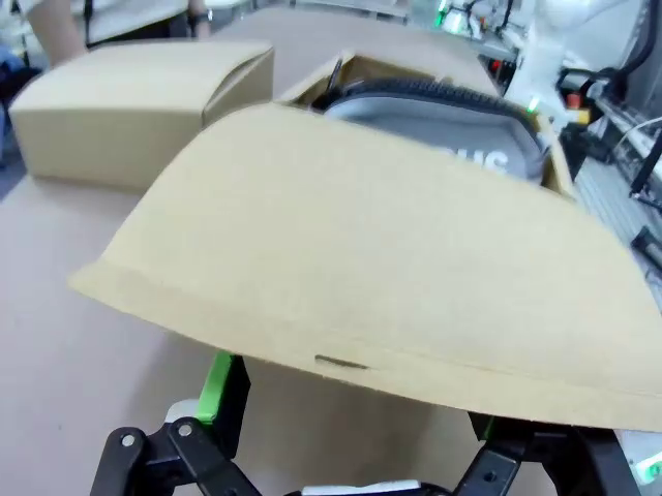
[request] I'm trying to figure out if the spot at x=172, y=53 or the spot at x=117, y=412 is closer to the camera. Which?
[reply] The spot at x=117, y=412.
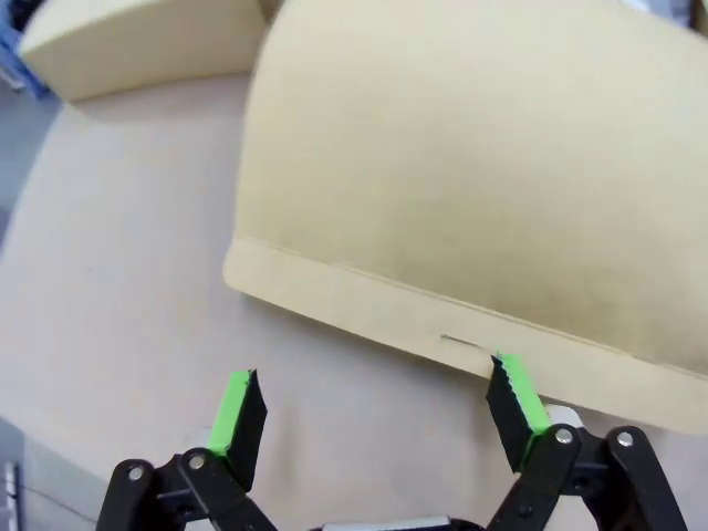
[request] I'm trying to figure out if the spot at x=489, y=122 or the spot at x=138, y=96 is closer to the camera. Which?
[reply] The spot at x=489, y=122.
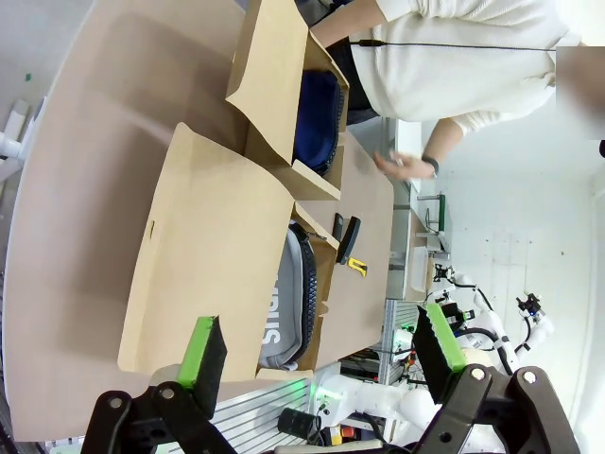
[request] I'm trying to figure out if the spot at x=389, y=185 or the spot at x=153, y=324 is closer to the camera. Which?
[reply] The spot at x=153, y=324.
